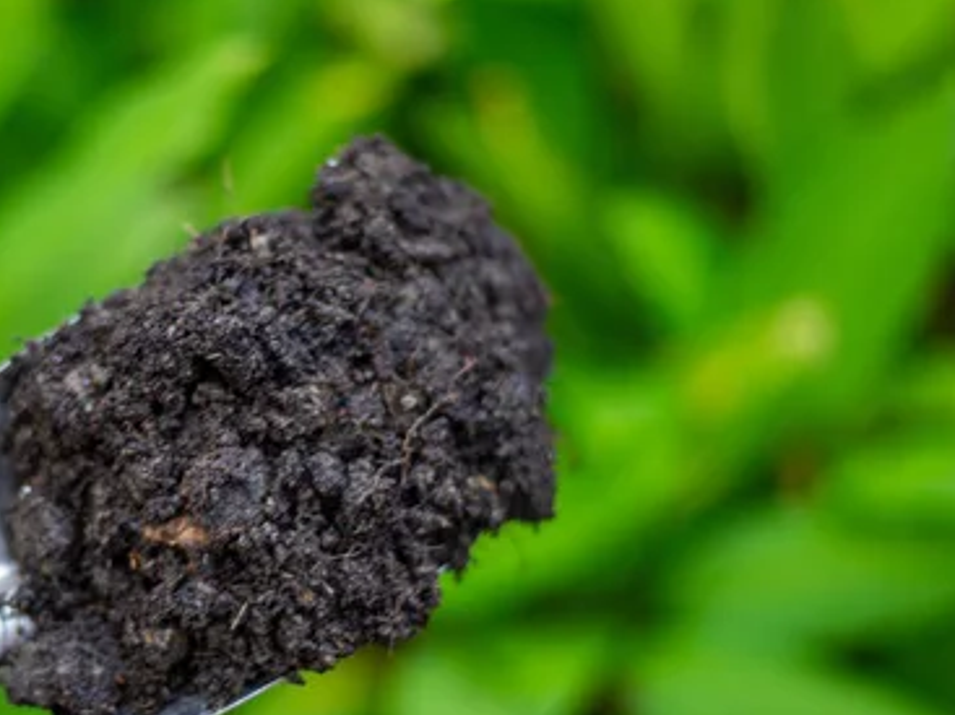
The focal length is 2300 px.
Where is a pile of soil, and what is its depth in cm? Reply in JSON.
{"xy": [274, 440], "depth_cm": 49.6}
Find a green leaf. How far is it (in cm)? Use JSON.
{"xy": [81, 217], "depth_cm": 73.2}
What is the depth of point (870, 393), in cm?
77.6
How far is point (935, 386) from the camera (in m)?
0.79
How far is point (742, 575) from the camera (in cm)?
74.9
